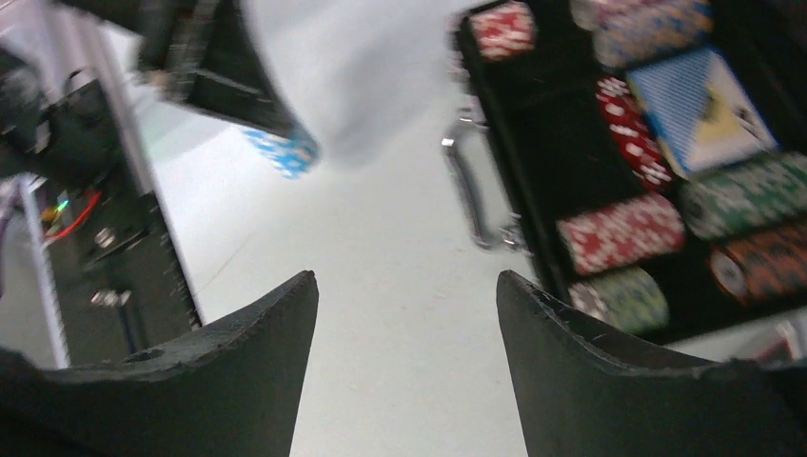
The handle at column 505, row 237 lies ahead of the gripper tips, along the gripper axis, by 4.0 in.
Horizontally, the handle at column 505, row 237 is offset from the gripper to the right.
